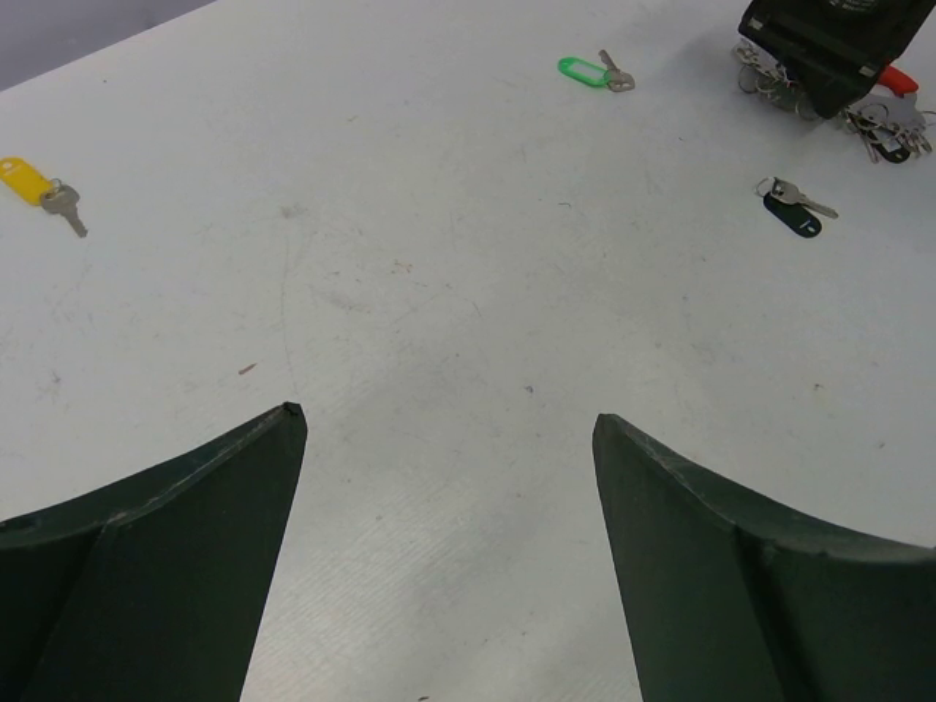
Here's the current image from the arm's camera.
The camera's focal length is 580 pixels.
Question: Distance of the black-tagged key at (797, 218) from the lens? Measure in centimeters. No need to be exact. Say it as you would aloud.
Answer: forty-three centimetres

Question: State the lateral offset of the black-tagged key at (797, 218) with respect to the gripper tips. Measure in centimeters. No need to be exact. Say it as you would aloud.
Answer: twenty-five centimetres right

